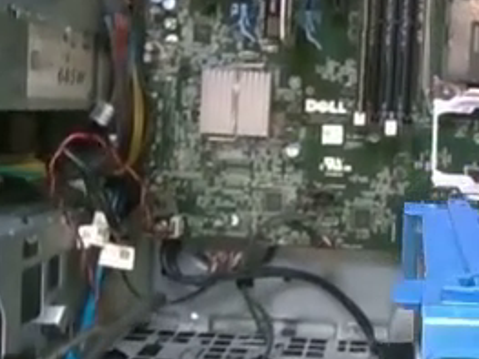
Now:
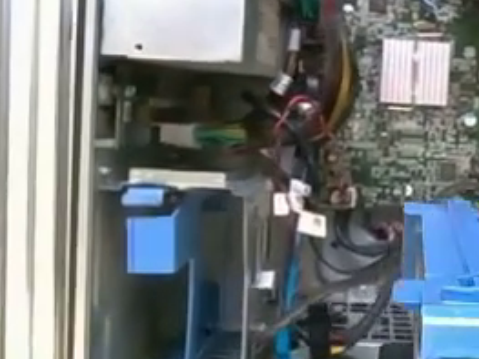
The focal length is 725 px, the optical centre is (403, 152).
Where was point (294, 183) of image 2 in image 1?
[97, 215]
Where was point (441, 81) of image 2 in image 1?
[262, 111]
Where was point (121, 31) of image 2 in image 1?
out of view
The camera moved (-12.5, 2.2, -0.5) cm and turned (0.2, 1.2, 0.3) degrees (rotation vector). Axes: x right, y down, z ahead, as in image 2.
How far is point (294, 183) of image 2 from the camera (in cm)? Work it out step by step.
Match in image 1: (97, 215)
Lens distortion: small
Corrected for the turn = (97, 215) rotated by (-0.2, -1.2, -0.3) degrees = (79, 220)
Shift in x = 79 - 294 = -215 px
Pixels from centre = 79 - 403 = -324 px
Depth = (focal length * move right - pixels from centre * move ahead) / shift = (725 * (-12.5) - (-324) * (-0.5)) / (-215) = (-9062.5 - 162) / (-215) = -9224.5 / (-215) = 42.9 cm
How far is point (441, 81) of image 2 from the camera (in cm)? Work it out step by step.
Match in image 1: (262, 111)
Lens distortion: small
Corrected for the turn = (262, 111) rotated by (-0.2, -1.2, -0.3) degrees = (246, 114)
Shift in x = 246 - 441 = -195 px
Pixels from centre = 246 - 403 = -157 px
Depth = (focal length * move right - pixels from centre * move ahead) / shift = (725 * (-12.5) - (-157) * (-0.5)) / (-195) = (-9062.5 - 78.5) / (-195) = -9141 / (-195) = 46.9 cm
